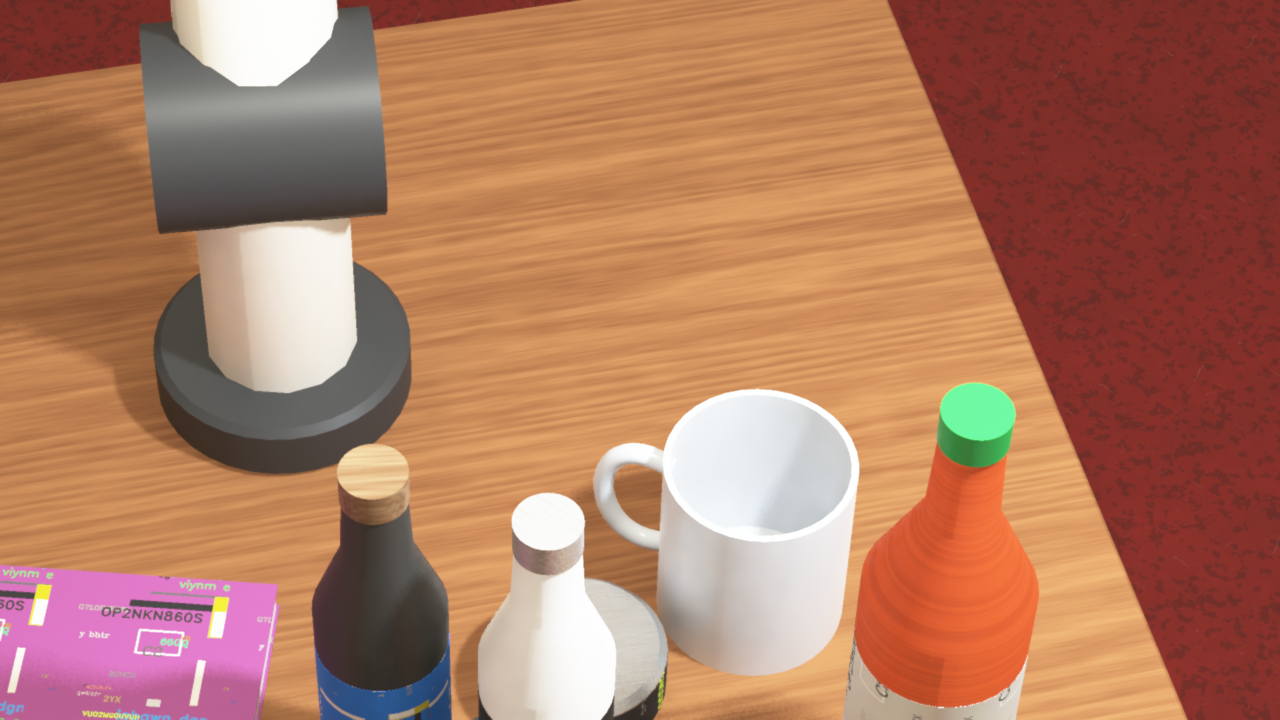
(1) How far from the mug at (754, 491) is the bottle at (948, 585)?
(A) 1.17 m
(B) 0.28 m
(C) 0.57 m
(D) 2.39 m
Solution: (B)
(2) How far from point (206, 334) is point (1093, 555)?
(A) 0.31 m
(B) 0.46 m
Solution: (B)
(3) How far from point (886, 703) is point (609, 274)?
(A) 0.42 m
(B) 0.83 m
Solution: (A)
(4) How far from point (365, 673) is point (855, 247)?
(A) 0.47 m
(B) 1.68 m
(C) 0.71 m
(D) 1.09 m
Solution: (A)
